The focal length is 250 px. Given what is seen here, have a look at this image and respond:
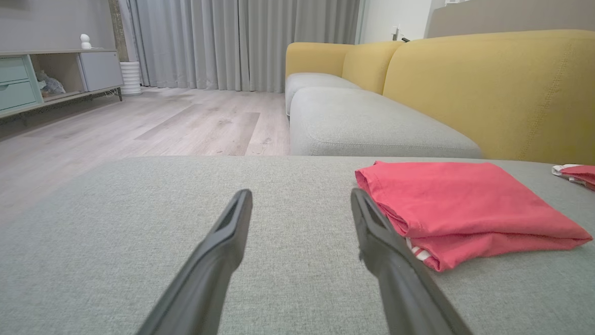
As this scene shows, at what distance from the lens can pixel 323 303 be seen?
180 millimetres

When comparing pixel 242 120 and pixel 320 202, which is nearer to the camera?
pixel 320 202

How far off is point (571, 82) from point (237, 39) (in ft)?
11.105

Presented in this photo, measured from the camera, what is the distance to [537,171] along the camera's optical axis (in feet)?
1.500

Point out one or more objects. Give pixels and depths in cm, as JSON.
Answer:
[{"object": "low cabinet", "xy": [30, 80], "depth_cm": 150.1}, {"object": "garment", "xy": [461, 206], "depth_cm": 26.7}]

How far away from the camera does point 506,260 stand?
0.751ft

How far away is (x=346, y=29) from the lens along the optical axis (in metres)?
3.286

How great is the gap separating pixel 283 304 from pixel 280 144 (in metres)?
1.437

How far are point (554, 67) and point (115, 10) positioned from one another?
346.6cm

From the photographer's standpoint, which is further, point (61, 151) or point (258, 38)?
point (258, 38)

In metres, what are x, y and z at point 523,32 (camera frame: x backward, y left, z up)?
(-0.736, -0.699, 0.420)

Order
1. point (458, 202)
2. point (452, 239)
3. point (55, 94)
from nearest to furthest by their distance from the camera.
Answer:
point (452, 239) → point (458, 202) → point (55, 94)

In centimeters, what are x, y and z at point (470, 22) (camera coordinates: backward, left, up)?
(-127.4, -90.8, 76.3)

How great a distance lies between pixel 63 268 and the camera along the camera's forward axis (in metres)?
0.197

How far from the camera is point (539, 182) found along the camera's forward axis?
0.403 meters

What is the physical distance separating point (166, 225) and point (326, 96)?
103.8 cm

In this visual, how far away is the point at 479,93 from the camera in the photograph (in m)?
0.816

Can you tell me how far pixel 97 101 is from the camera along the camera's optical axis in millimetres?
2418
